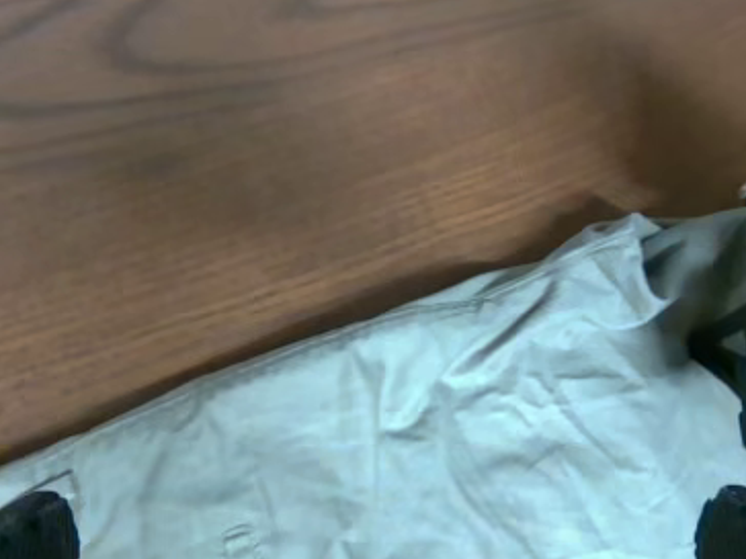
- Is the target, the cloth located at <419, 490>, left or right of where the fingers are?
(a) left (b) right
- b
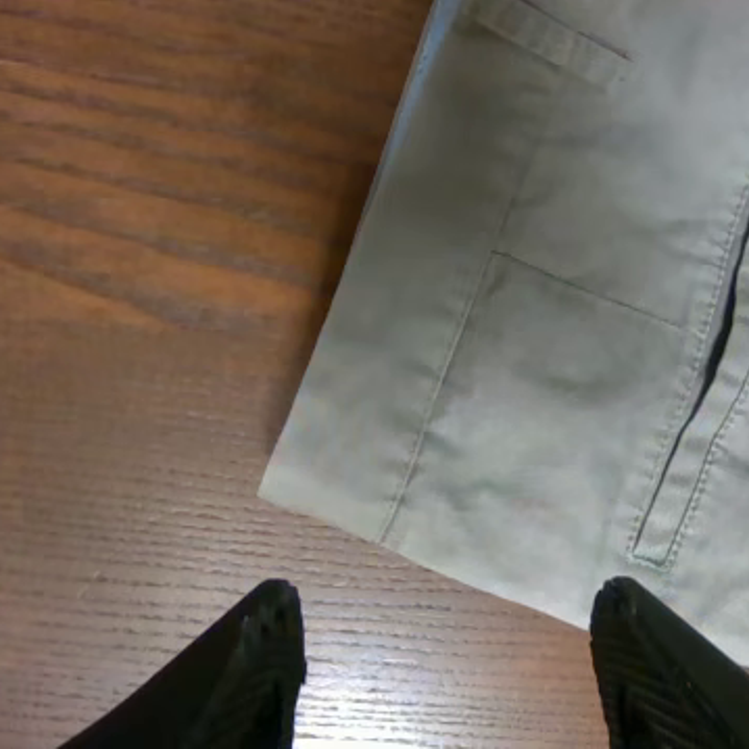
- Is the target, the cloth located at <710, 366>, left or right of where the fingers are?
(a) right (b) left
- a
